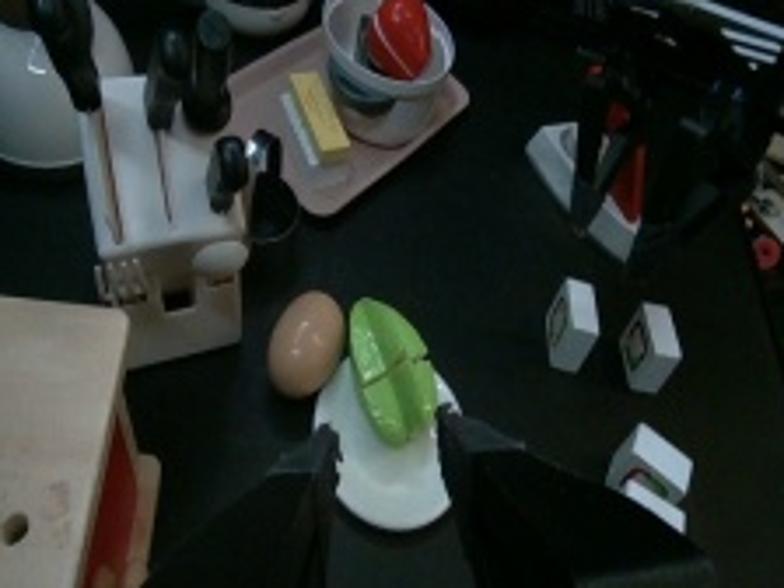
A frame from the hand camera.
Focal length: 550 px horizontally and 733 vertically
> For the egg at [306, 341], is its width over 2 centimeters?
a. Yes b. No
a.
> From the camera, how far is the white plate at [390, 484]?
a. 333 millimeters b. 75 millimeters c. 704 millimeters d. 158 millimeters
a.
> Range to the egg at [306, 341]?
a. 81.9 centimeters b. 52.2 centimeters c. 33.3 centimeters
c.
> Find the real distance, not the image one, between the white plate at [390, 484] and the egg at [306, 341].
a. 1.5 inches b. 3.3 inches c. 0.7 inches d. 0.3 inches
b.
